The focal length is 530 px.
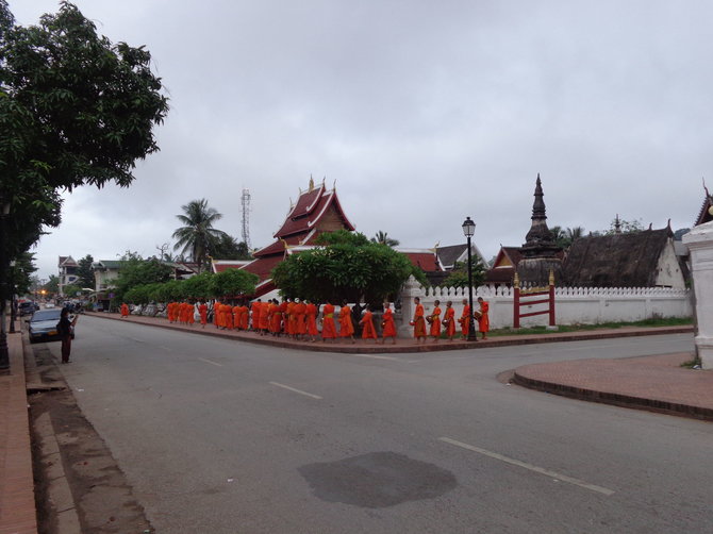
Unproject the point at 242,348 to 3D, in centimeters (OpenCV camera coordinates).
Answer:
(-372, 265, 1731)

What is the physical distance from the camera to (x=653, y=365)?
11078mm

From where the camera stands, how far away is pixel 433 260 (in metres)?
37.8

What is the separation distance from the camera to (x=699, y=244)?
33.5 ft

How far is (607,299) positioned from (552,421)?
67.7ft

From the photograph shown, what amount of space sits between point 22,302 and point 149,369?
72.0m

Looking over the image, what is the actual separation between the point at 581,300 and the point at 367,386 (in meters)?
17.9

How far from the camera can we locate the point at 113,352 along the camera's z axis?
16.5 meters

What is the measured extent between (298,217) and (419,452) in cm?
3336

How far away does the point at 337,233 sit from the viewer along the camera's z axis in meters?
20.2

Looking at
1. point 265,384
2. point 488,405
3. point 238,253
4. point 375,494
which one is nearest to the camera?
point 375,494

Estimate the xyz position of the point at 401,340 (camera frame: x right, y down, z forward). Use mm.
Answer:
(1570, 2568, 18469)

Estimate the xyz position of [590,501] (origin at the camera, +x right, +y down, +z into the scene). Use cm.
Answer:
(177, 178, 403)

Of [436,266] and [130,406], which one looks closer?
[130,406]

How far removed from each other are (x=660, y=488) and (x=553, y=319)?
1918 centimetres

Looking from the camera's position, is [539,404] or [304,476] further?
[539,404]

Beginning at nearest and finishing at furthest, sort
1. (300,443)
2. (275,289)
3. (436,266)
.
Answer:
(300,443)
(275,289)
(436,266)

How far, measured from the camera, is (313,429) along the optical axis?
6297 mm

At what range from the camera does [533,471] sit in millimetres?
4703

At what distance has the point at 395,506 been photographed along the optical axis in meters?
4.00

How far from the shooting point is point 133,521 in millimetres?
3965

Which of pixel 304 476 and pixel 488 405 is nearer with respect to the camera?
pixel 304 476

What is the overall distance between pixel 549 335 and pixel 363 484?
16798mm
